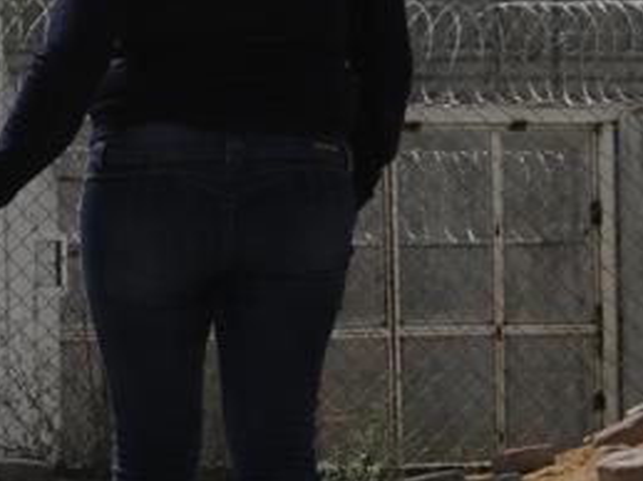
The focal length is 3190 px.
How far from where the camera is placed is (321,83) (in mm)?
5055

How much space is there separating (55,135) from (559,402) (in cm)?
913

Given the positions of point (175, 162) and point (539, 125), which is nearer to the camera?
point (175, 162)

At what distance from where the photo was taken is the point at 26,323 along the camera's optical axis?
12602mm

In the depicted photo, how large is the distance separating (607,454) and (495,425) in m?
1.64

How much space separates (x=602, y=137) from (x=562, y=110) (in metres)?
0.21

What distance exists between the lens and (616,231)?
46.3 ft

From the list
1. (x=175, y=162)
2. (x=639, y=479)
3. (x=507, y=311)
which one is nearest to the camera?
(x=175, y=162)

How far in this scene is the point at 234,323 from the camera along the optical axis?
5.05 metres

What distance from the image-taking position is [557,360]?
1406cm

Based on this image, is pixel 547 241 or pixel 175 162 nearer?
pixel 175 162

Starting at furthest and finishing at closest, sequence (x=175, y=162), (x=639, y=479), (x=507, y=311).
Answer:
(x=507, y=311) > (x=639, y=479) > (x=175, y=162)

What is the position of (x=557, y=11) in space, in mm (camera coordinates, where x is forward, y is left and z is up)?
(16843, -1239, 1208)

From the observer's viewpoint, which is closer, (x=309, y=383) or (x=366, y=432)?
(x=309, y=383)

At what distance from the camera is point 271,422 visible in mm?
4996

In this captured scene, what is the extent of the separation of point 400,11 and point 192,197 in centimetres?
53

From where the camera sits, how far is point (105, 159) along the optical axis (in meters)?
5.05

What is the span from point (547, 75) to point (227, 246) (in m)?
10.7

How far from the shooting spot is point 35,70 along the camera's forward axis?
5.05m

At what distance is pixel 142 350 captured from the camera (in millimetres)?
5042

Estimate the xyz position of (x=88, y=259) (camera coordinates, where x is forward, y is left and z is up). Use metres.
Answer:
(5.08, 0.37, -0.03)

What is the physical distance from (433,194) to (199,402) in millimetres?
9198

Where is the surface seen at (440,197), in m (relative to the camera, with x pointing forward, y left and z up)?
(14.31, -0.53, 0.19)
